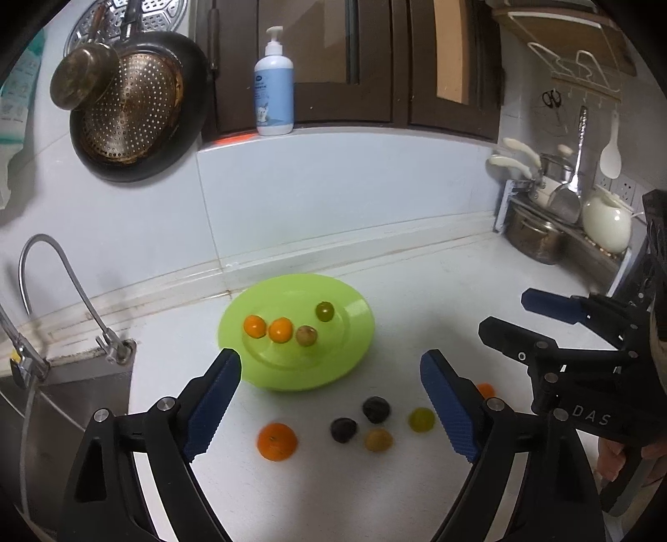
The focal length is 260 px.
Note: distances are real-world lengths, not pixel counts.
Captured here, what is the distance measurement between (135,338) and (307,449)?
1.098ft

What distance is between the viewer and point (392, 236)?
19.67 inches

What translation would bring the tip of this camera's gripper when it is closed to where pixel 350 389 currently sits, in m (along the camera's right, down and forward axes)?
(0.024, 0.091, 0.154)

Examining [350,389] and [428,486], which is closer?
[428,486]

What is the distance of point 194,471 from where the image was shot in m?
0.190

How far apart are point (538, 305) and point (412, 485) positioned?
7.95 inches

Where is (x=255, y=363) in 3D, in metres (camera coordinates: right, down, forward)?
(-0.094, 0.100, 0.299)

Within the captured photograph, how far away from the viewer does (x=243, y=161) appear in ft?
1.079

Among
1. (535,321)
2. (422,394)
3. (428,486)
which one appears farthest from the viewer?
(535,321)

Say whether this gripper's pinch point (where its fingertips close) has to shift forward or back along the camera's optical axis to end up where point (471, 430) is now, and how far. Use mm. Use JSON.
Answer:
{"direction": "back", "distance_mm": 71}

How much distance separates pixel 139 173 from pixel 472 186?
0.671 m

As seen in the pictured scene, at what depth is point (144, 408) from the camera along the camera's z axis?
239 millimetres

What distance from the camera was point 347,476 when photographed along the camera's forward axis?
0.200 m

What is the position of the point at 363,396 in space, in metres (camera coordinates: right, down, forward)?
(0.038, 0.131, 0.276)

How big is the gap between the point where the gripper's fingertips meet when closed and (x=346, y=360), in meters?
0.180

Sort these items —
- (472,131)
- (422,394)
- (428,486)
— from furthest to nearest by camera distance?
(472,131)
(422,394)
(428,486)

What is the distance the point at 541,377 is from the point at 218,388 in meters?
0.142

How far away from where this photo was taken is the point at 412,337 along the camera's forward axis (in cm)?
34.5

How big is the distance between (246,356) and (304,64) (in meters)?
0.486

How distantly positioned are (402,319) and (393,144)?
0.989 ft

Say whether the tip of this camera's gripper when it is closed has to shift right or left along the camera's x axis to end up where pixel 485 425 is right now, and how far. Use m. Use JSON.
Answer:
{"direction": "right", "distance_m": 0.049}

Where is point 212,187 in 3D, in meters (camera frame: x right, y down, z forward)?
(-0.174, -0.142, 0.332)

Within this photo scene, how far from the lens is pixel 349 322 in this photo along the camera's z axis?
356mm

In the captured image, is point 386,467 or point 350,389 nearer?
point 386,467

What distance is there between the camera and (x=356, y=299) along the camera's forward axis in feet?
1.262

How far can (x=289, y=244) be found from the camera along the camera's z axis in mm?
442

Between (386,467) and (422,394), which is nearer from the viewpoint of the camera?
(386,467)
